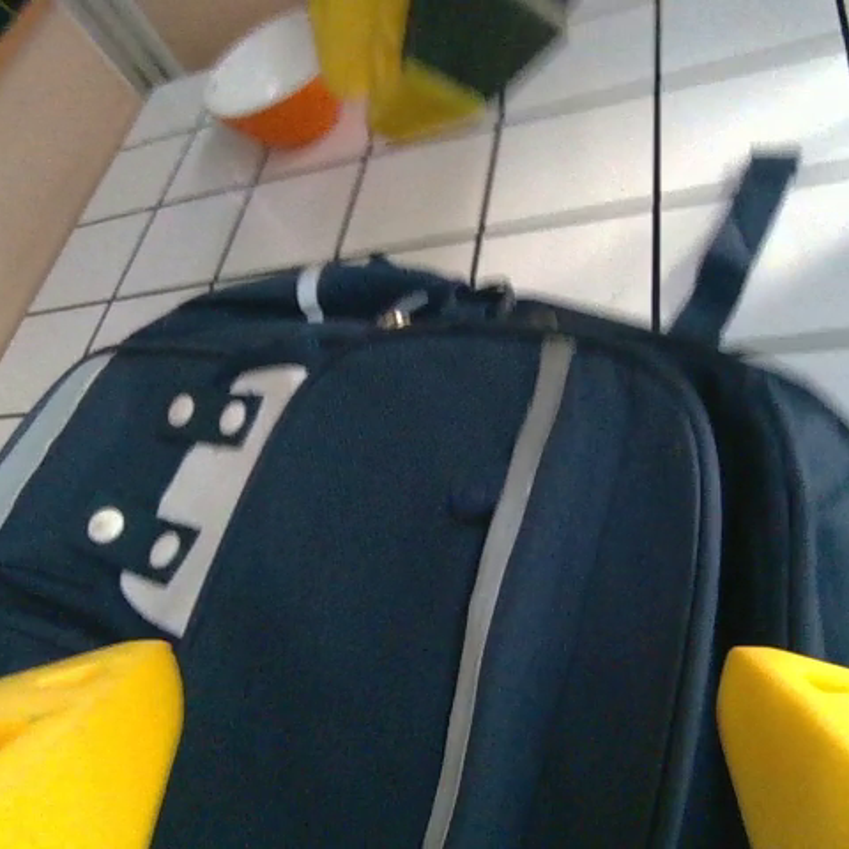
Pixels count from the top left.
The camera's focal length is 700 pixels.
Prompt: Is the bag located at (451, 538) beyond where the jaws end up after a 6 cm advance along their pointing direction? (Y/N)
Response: Y

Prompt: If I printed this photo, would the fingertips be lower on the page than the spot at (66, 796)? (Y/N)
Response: N

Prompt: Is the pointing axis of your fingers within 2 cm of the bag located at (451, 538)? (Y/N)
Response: N

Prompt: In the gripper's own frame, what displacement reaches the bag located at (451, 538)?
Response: 0.2 cm to the right, 4.9 cm down, 10.2 cm forward

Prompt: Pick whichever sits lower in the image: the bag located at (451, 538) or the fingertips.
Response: the fingertips

